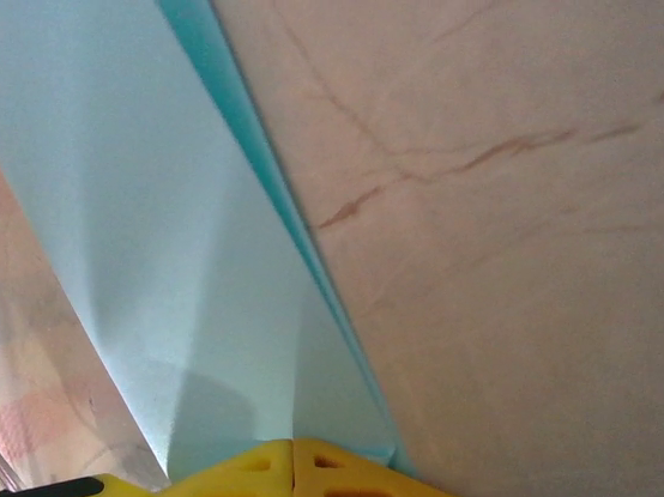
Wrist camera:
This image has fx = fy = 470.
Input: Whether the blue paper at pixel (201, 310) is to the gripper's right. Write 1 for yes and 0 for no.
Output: 0
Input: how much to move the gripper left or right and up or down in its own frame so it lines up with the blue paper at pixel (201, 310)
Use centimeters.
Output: Shift 1.9 centimeters left and 2.4 centimeters up.
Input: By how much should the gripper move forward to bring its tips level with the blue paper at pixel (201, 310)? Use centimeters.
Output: Roughly 2.0 centimeters ahead of the tips.
